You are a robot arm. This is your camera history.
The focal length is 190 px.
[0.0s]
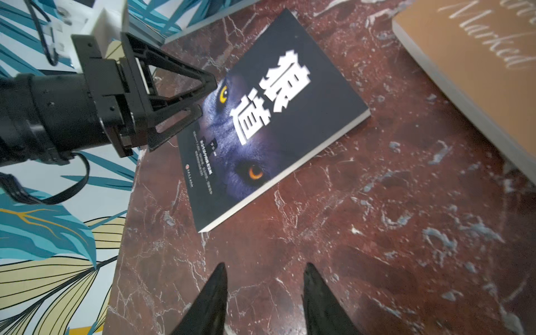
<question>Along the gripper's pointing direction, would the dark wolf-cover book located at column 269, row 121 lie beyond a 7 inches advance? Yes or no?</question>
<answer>No</answer>
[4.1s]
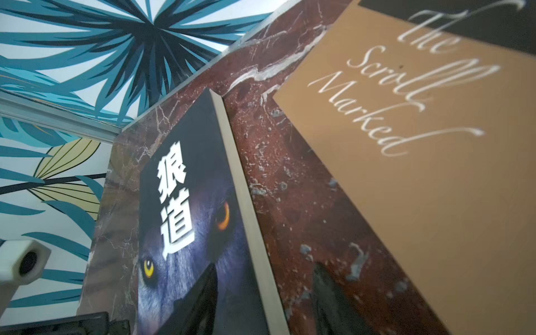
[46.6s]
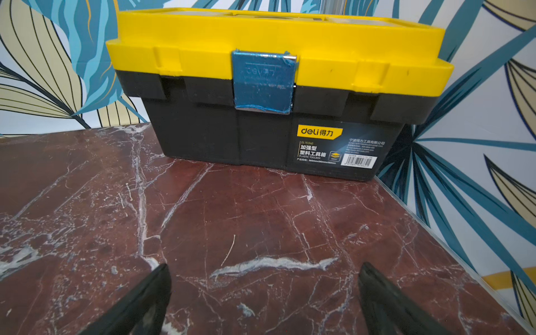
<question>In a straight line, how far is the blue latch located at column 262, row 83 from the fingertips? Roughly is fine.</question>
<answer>7 inches</answer>
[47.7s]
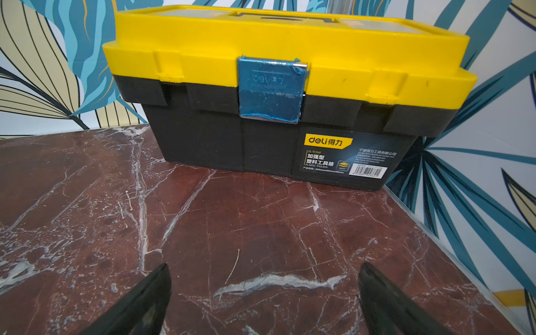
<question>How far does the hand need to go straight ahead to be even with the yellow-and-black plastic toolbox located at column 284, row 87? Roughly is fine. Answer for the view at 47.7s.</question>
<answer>5 inches</answer>
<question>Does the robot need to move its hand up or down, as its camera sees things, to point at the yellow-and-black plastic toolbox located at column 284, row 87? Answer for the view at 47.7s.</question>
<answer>Up</answer>
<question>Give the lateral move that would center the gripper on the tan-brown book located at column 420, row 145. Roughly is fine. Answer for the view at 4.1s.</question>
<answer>2 inches right</answer>
